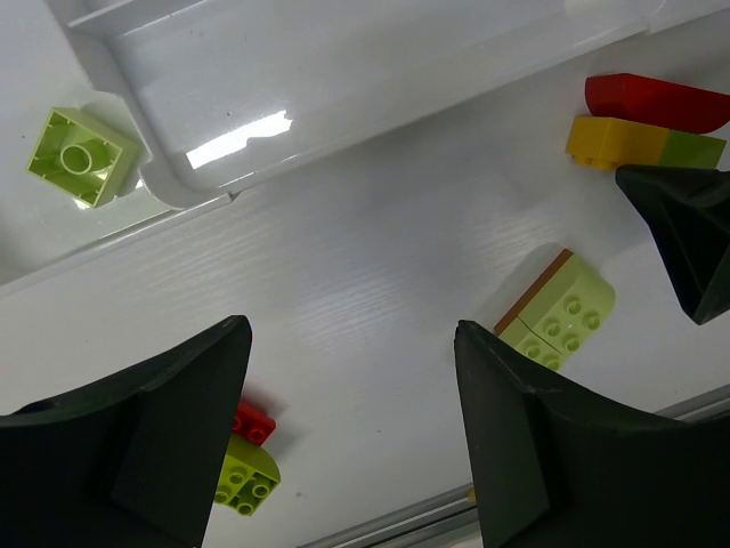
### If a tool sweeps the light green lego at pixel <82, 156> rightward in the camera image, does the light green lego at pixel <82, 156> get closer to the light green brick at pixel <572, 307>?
yes

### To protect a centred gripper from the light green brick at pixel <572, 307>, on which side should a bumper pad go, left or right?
right

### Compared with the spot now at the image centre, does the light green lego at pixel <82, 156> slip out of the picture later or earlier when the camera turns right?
earlier

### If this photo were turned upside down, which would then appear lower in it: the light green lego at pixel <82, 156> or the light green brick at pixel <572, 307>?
the light green lego

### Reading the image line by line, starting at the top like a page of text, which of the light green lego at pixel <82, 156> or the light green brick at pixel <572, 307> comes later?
the light green brick

